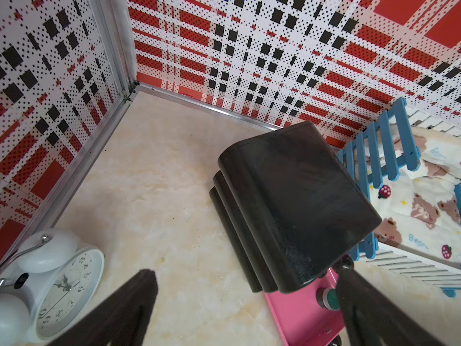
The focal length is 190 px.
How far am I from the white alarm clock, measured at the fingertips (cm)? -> around 25.5 centimeters
